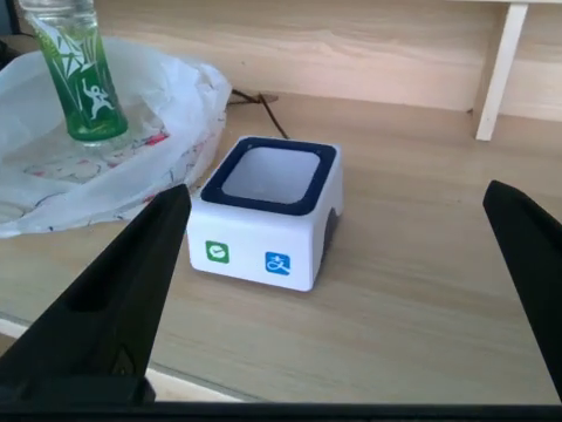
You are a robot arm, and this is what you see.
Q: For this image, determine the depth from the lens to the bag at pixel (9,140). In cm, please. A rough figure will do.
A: approx. 46cm
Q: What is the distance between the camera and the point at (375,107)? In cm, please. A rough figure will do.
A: approx. 58cm
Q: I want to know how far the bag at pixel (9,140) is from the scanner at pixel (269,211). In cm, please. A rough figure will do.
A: approx. 36cm
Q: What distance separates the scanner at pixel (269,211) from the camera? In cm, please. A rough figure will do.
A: approx. 27cm
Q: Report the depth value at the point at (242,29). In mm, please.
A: approx. 623mm
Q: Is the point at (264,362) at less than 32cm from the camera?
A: yes
